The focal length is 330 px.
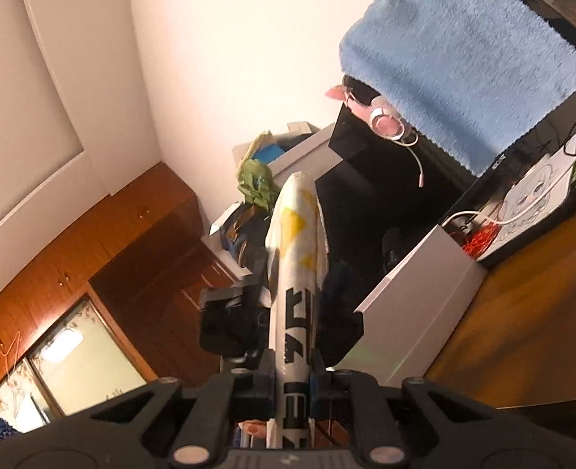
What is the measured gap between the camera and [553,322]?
19.5 centimetres

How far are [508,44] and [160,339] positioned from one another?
270.4 centimetres

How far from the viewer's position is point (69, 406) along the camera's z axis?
5.783ft

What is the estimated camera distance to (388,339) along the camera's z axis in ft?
1.27

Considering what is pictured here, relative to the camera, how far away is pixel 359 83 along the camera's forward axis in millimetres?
617

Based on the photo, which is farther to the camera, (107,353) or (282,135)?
(107,353)

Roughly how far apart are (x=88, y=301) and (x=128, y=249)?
0.48 m

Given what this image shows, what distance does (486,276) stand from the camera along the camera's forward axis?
1.489 ft

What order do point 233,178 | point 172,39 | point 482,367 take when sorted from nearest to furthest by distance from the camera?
point 482,367 → point 172,39 → point 233,178

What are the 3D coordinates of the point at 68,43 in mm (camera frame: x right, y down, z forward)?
(-1188, -1106, 1315)

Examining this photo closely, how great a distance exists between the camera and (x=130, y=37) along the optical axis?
1563mm

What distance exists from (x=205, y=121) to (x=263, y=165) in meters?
0.94

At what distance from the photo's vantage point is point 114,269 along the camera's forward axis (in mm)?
2168

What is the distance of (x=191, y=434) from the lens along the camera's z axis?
0.189 ft

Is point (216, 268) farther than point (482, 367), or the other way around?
point (216, 268)

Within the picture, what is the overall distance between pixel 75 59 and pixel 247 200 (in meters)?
1.54

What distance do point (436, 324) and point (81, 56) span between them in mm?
2070

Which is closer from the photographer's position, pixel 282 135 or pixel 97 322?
pixel 282 135

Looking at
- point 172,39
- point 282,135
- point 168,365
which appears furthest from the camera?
point 168,365

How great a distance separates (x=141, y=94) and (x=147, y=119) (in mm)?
216

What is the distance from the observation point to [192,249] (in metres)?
2.74

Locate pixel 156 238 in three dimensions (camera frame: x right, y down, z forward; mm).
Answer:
(-962, 13, 2322)

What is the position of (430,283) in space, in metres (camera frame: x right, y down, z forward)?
(0.200, 0.065, 0.436)
